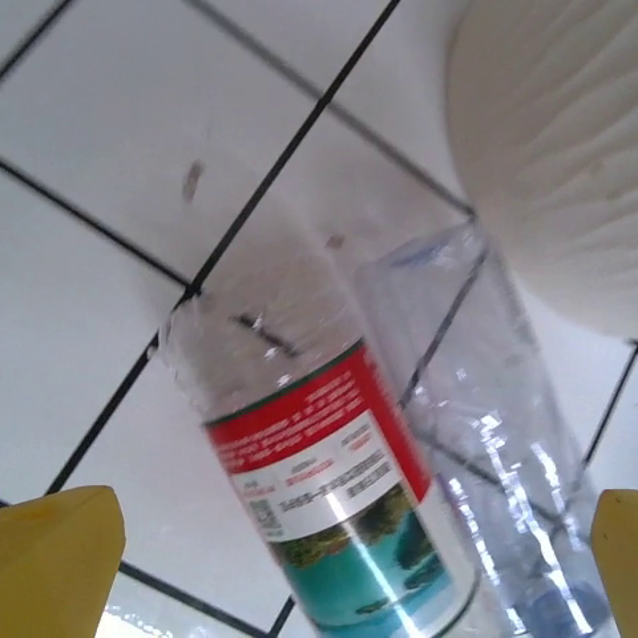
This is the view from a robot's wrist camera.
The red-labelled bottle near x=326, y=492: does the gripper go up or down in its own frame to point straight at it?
Down.
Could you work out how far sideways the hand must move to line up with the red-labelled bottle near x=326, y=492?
Left 0.9 cm.
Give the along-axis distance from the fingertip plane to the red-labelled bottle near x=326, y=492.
4.6 cm.
